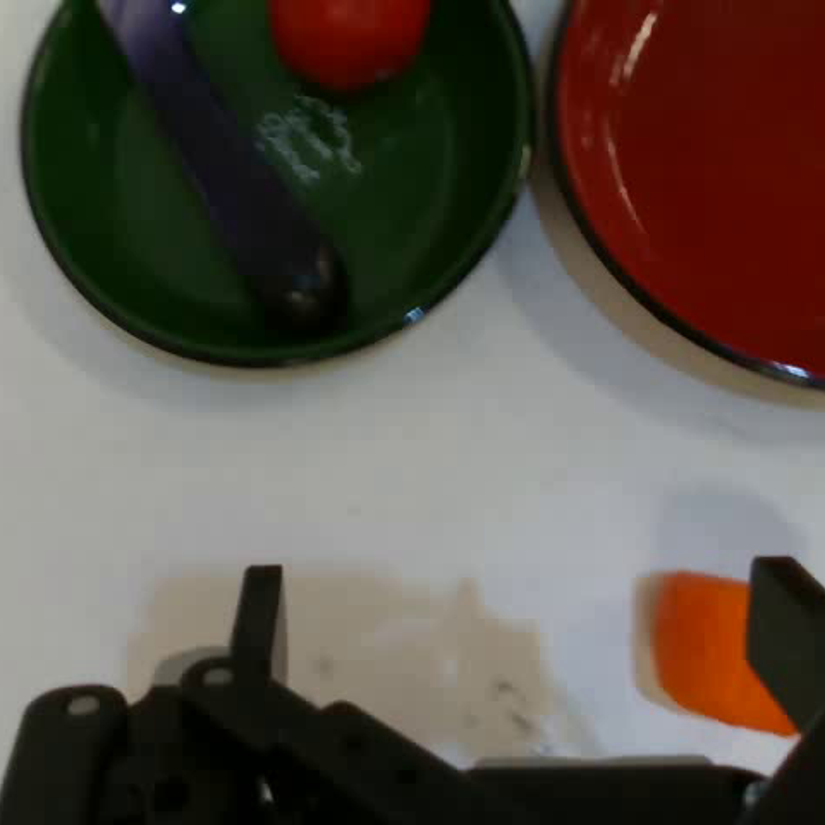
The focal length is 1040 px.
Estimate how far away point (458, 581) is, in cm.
42.3
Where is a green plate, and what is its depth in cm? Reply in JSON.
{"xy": [112, 226], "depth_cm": 47.0}
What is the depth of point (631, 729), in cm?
40.3
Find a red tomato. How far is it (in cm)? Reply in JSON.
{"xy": [346, 35], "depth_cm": 42.6}
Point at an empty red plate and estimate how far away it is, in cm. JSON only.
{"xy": [733, 155], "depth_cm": 43.4}
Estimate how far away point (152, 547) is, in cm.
44.3
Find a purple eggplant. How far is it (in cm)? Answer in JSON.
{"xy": [226, 174], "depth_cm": 44.0}
